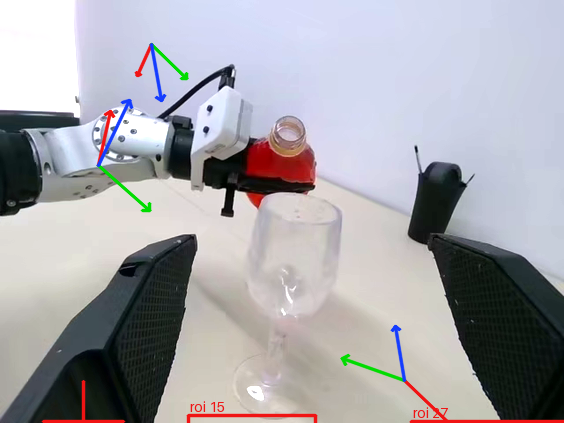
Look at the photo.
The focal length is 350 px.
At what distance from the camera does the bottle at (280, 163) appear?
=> Around 0.306 metres.
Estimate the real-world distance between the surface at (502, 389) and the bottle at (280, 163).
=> Around 0.251 metres.
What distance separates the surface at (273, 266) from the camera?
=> Around 0.253 metres.
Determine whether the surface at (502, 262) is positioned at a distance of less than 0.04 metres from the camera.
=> No.
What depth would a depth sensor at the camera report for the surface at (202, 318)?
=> Around 0.386 metres.
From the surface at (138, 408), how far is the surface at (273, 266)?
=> Around 0.191 metres.
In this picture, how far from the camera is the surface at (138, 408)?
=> Around 0.064 metres.
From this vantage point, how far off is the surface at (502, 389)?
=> Around 0.071 metres.
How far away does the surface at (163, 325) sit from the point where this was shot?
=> Around 0.077 metres.
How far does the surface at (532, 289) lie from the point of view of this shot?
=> Around 0.067 metres.
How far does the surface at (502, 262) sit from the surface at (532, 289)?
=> Around 0.008 metres.
